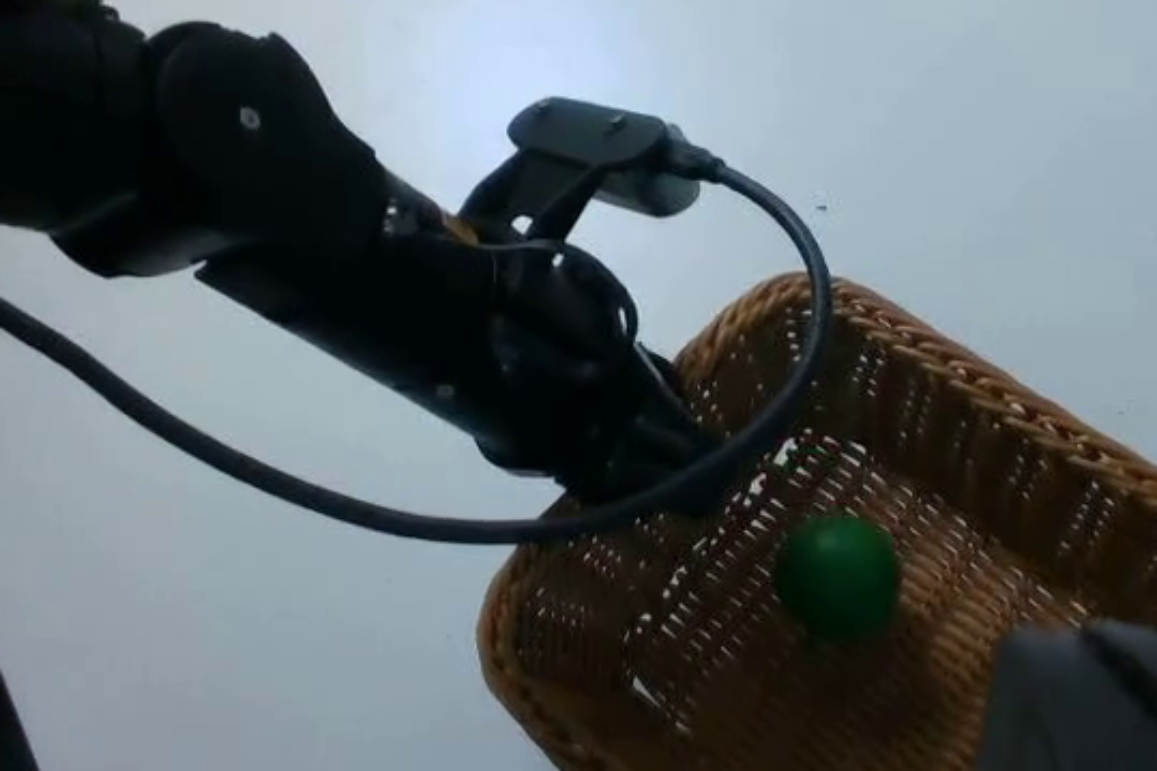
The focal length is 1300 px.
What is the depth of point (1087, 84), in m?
0.615
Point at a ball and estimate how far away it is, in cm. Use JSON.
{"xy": [840, 574], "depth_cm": 48.3}
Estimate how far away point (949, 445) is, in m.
0.499
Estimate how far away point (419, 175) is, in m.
0.668
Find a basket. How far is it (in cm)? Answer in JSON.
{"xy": [971, 381], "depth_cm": 47.3}
